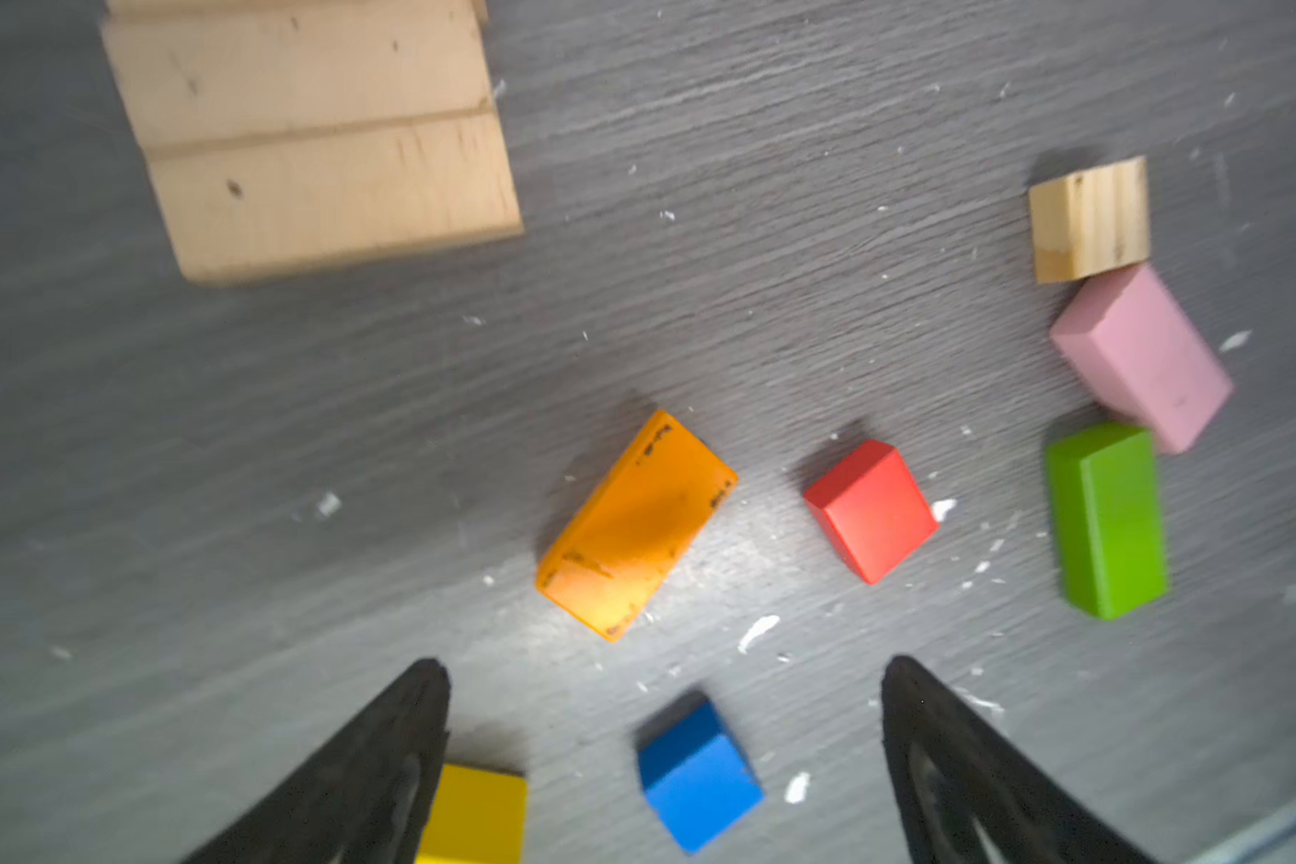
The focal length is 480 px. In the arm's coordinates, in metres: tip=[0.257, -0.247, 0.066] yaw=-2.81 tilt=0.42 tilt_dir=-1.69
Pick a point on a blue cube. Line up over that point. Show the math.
Blue cube: at (700, 773)
Spot straight below the gripper: (622, 595)
Offset right in the image ≈ 0.023 m
Offset up in the image ≈ -0.055 m
Image right, in the arm's axes = (cos(yaw), sin(yaw)) = (cos(-2.81), sin(-2.81)) = (-0.946, -0.326)
Image up, in the arm's axes = (-sin(yaw), cos(yaw)) = (0.326, -0.946)
Move = offset right × image right + offset up × image up = 0.023 × (-0.946, -0.326) + (-0.055) × (0.326, -0.946) = (-0.040, 0.045) m
New position = tip + move = (0.257, -0.247) + (-0.040, 0.045) = (0.217, -0.202) m
Length of the move = √((-0.040)² + 0.045²) = 0.060 m
Lined up before moving (within 0.02 m)? 0.060 ≥ 0.02, so no
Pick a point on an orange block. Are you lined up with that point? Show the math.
Orange block: at (636, 523)
Spot straight below the gripper: (622, 595)
Offset right in the image ≈ 0.004 m
Offset up in the image ≈ 0.019 m
Image right, in the arm's axes = (cos(yaw), sin(yaw)) = (cos(-2.81), sin(-2.81)) = (-0.946, -0.326)
Image up, in the arm's axes = (-sin(yaw), cos(yaw)) = (0.326, -0.946)
Move = offset right × image right + offset up × image up = 0.004 × (-0.946, -0.326) + 0.019 × (0.326, -0.946) = (0.002, -0.019) m
New position = tip + move = (0.257, -0.247) + (0.002, -0.019) = (0.259, -0.266) m
Length of the move = √(0.002² + (-0.019)²) = 0.019 m
Lined up (within 0.02 m)? 0.019 < 0.02, so yes
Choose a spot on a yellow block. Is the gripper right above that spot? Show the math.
Yellow block: at (475, 815)
Spot straight below the gripper: (622, 595)
Offset right in the image ≈ -0.041 m
Offset up in the image ≈ -0.054 m
Image right, in the arm's axes = (cos(yaw), sin(yaw)) = (cos(-2.81), sin(-2.81)) = (-0.946, -0.326)
Image up, in the arm's axes = (-sin(yaw), cos(yaw)) = (0.326, -0.946)
Move = offset right × image right + offset up × image up = -0.041 × (-0.946, -0.326) + (-0.054) × (0.326, -0.946) = (0.021, 0.064) m
New position = tip + move = (0.257, -0.247) + (0.021, 0.064) = (0.278, -0.183) m
Length of the move = √(0.021² + 0.064²) = 0.067 m
Lined up (within 0.02 m)? 0.067 ≥ 0.02, so no
